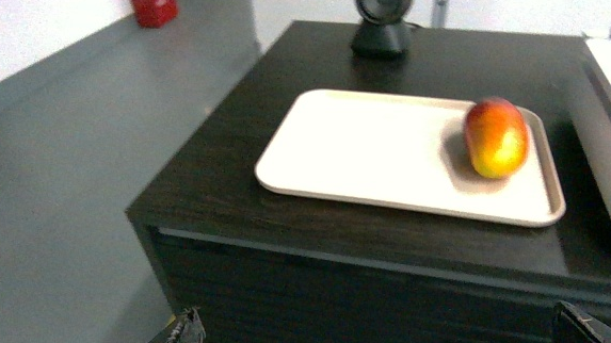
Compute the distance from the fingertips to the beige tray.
The gap is 40.9 cm.
